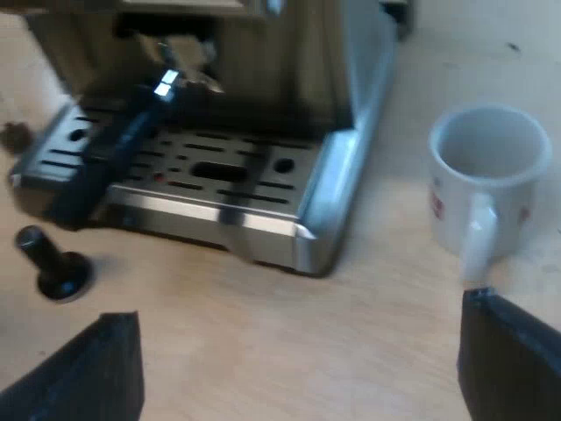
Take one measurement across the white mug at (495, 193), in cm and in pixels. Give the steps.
Actual size ~ 7.2 cm
Edges: (430, 194), (532, 193)
Size in pixels = sqrt((532 - 430)**2 + (194 - 193)**2) = 102 px
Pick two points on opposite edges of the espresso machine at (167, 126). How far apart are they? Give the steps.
Actual size ~ 33.2 cm
Edges: (53, 120), (372, 139)
Size in pixels = sqrt((372 - 53)**2 + (139 - 120)**2) = 320 px
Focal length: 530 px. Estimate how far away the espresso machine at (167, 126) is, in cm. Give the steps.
Depth = focal length * actual size / size in pixels = 530 * 33.2 / 320 = 55.0 cm
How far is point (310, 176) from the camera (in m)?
0.453
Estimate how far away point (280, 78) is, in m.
0.468
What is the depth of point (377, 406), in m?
0.384
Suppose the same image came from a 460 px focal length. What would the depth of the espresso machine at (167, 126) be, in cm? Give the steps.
Depth = focal length * actual size / size in pixels = 460 * 33.2 / 320 = 47.7 cm
